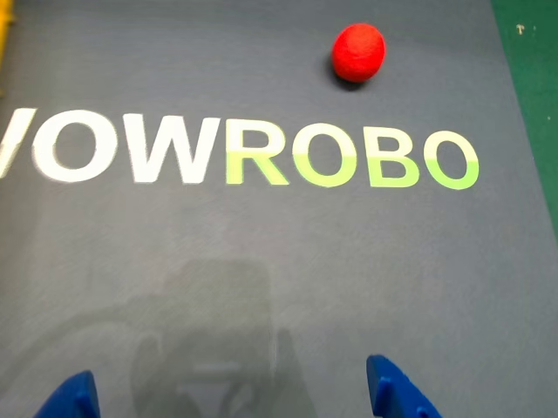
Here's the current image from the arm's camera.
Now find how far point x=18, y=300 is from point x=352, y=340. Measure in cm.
around 17 centimeters
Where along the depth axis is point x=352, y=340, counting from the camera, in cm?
around 17 centimeters
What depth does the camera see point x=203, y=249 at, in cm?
around 17 centimeters
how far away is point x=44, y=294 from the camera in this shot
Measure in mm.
around 151 millimeters
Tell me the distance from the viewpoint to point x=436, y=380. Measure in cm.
around 17 centimeters
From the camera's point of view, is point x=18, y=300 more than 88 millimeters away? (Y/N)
Y
